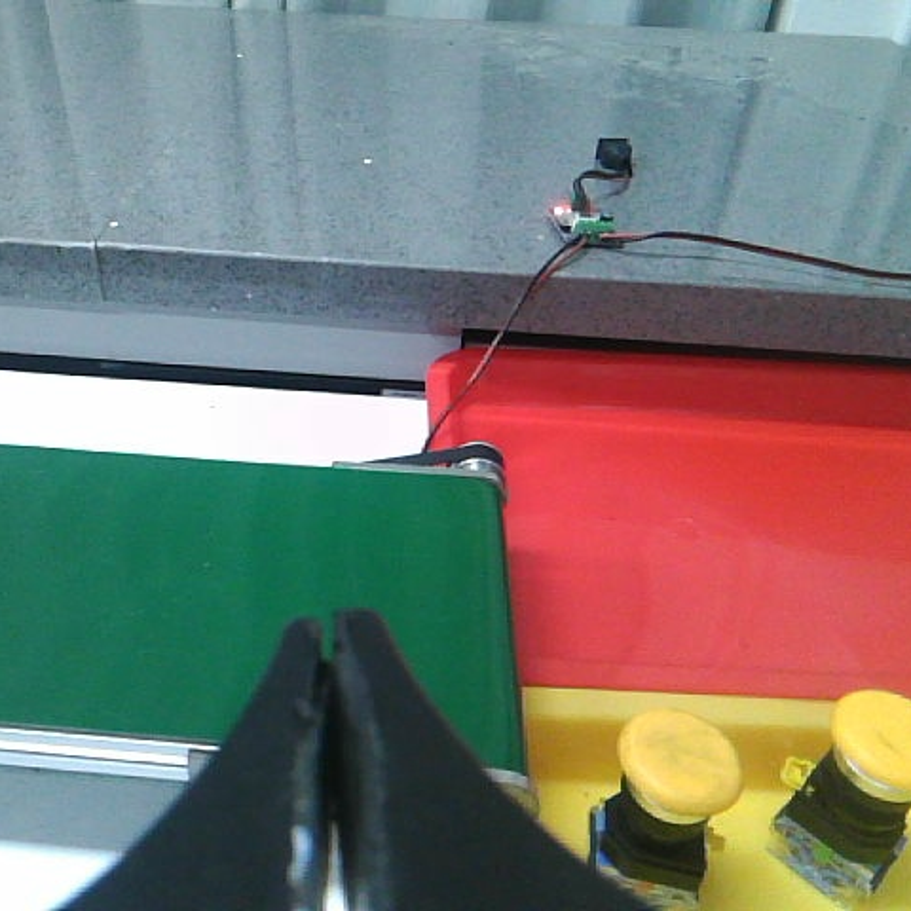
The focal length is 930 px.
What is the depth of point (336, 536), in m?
0.389
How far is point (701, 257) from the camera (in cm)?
54.5
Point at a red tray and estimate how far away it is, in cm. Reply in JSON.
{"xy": [722, 517], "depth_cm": 50.6}
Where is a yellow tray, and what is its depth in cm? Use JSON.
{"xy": [576, 725], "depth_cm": 36.8}
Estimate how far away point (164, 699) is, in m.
0.321
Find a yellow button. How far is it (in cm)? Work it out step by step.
Location: (680, 763)
Edge pixels: (621, 763), (739, 763)
Apparent size = 739 - 621 = 118 px
Physical size ≈ 3.7 cm
Depth = focal length * physical size / apparent size = 930 * 3.7 / 118 = 29.2 cm
